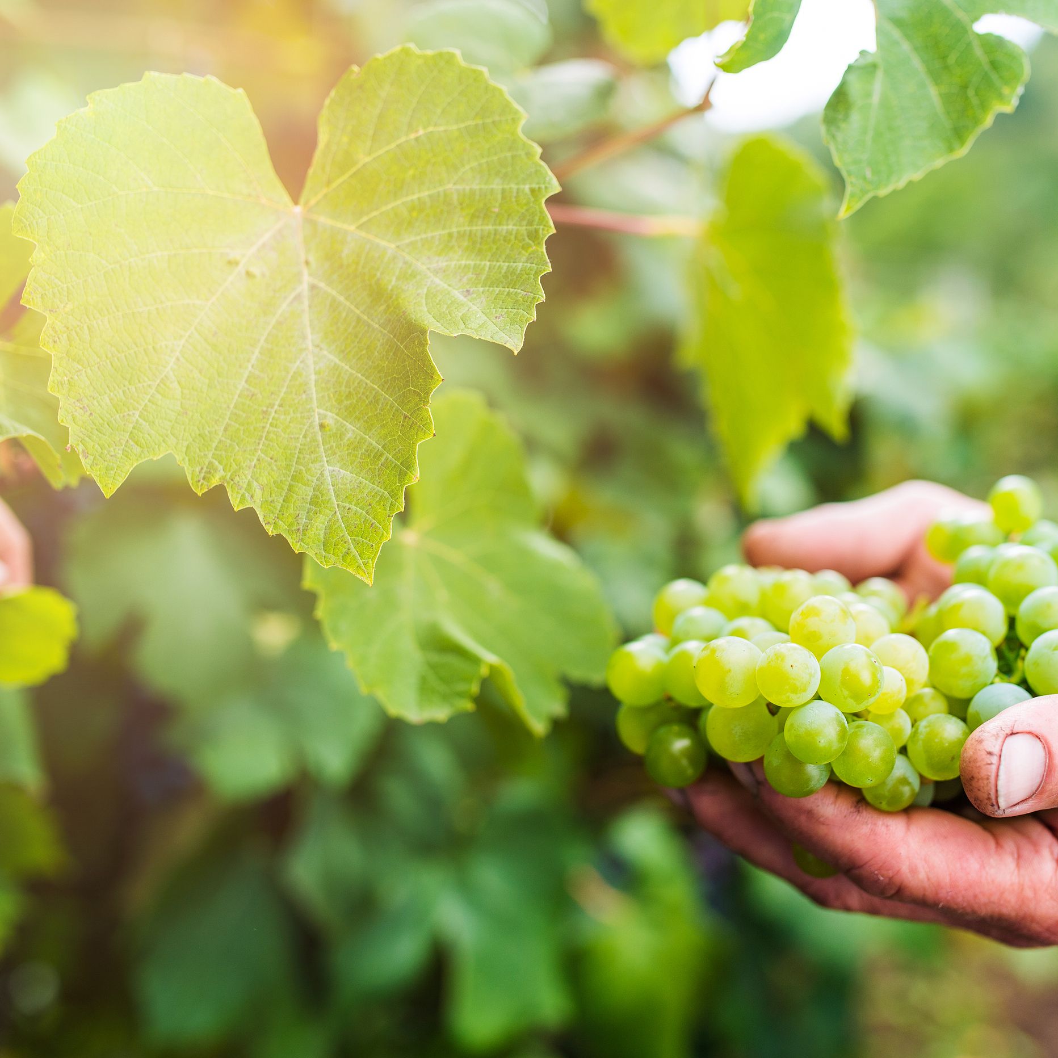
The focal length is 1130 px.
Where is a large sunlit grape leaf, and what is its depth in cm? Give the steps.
Position in the image: (282, 281)
Edges: (54, 367), (554, 181)
Apparent span = sqrt((554 - 54)^2 + (367 - 181)^2) = 533 px
Physical span ≈ 12.1 cm
Depth = focal length * physical span / apparent span = 1130 * 12.1 / 533 = 25.7 cm
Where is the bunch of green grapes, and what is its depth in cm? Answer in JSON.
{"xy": [888, 656], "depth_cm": 30.6}
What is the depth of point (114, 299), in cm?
24.8
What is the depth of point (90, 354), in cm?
24.5
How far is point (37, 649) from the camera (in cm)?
33.0
